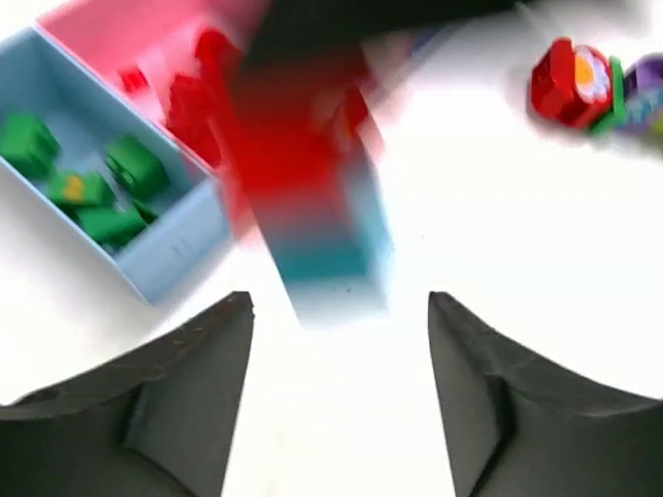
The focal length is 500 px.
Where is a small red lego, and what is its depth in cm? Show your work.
Position in the image: (570, 87)
Opposite edges: (534, 70), (612, 99)
Span in pixels = sqrt((612 - 534)^2 + (99 - 70)^2) = 83 px
Real span: about 6.8 cm
Depth = focal length * real span / span in pixels = 500 * 6.8 / 83 = 41.0 cm
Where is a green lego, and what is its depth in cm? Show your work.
Position in the image: (136, 166)
Opposite edges: (112, 145), (159, 192)
Span in pixels = sqrt((159 - 112)^2 + (192 - 145)^2) = 66 px
Real span: about 4.2 cm
Depth = focal length * real span / span in pixels = 500 * 4.2 / 66 = 31.8 cm
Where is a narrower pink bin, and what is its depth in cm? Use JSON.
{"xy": [141, 22], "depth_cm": 38.0}
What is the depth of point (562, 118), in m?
0.428
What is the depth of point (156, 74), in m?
0.394
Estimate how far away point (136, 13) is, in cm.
37.1
